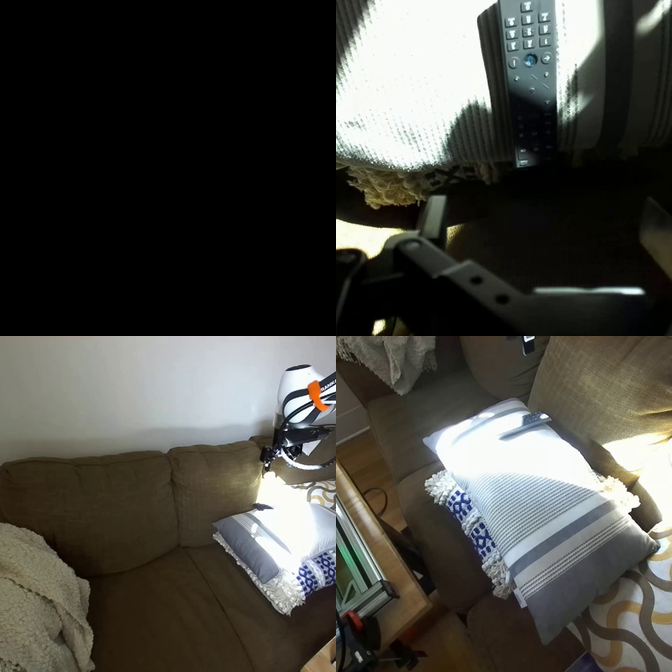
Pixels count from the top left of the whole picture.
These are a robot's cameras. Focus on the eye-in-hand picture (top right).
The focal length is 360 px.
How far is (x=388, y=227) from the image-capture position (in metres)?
0.608

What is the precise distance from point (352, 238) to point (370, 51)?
360mm

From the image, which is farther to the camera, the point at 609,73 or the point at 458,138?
the point at 458,138

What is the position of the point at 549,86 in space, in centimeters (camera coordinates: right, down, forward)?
(4.0, -7.3, 33.0)

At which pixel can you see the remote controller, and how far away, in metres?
(530, 48), 0.315 metres

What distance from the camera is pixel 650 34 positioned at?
1.042ft

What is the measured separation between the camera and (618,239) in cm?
44.7

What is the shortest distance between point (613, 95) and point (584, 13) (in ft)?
0.256

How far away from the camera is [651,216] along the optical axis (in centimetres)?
15.8

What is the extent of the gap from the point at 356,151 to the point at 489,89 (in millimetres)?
168

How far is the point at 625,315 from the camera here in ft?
0.298

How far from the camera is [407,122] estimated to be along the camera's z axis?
14.05 inches

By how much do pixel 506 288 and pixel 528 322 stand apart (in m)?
0.015

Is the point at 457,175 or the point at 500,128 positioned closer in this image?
the point at 500,128

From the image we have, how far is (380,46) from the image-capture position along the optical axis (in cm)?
32.2

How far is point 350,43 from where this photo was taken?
325mm

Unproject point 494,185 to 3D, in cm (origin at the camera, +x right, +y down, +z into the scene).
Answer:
(-1.5, 2.7, 56.4)

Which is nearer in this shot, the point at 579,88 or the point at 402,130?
the point at 579,88
